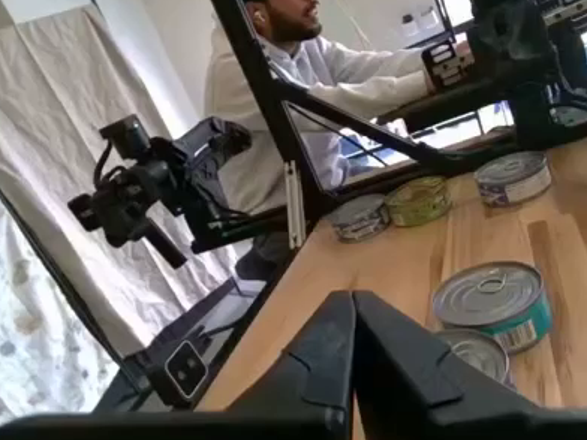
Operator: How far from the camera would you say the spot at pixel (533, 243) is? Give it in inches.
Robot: Approximately 18.4 inches.
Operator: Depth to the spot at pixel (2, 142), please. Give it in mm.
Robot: Maybe 1719 millimeters.
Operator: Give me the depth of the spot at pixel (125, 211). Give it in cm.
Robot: Maybe 85.0 centimeters.
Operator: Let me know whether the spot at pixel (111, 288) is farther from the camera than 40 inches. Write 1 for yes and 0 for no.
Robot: 1
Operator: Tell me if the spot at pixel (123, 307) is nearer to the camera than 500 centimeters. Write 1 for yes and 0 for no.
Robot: 1
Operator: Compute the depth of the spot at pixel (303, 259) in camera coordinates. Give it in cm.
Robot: Maybe 68.9 centimeters.
